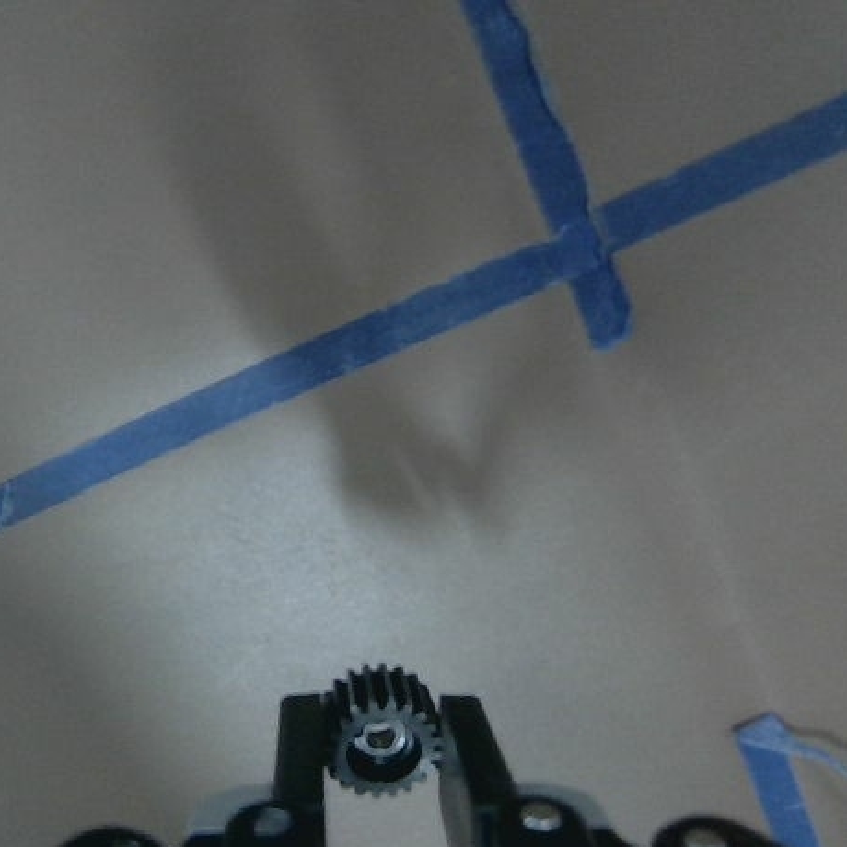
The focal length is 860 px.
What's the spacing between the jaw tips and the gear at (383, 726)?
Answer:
5 mm.
